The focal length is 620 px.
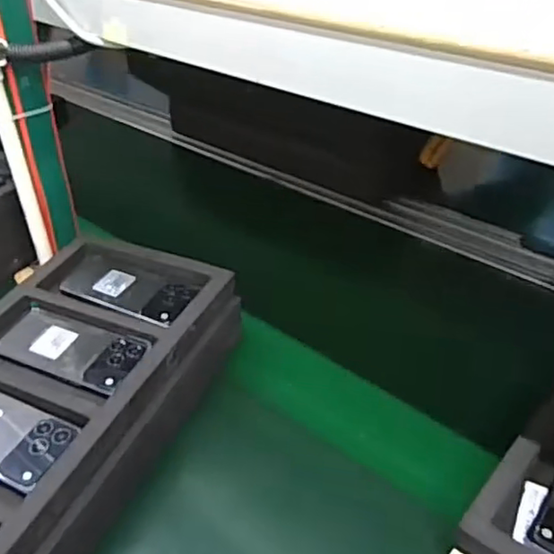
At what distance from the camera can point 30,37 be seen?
61.9cm

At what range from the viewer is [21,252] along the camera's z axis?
79.4 centimetres

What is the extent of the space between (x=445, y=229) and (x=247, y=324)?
38.0 cm

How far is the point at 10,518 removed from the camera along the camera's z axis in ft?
1.430

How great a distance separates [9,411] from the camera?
1.736 ft

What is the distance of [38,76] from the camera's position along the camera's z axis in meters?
0.642

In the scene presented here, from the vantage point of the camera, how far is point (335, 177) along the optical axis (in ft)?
3.577

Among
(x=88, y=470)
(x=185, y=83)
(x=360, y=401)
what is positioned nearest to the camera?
(x=88, y=470)

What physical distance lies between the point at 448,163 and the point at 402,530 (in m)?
0.868

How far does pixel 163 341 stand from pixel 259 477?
15.9 cm

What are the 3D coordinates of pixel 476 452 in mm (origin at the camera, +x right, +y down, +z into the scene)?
(184, 166, 598)

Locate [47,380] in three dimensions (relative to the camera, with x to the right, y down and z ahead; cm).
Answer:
(-21.6, 9.8, 55.7)

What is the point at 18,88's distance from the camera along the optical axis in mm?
633

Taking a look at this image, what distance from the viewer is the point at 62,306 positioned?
639mm

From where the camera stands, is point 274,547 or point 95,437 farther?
point 274,547

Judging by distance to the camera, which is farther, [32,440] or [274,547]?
[274,547]

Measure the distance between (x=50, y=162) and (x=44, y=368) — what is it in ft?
0.843

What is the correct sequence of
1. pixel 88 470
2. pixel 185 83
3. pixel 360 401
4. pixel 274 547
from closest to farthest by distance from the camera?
pixel 88 470, pixel 274 547, pixel 360 401, pixel 185 83

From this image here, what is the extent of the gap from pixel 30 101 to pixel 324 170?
22.34 inches

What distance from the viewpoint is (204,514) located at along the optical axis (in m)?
0.568

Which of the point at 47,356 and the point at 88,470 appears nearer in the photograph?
the point at 88,470

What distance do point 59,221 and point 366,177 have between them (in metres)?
0.530

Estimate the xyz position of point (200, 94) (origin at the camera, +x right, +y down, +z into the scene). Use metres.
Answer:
(-0.144, -0.331, 1.131)
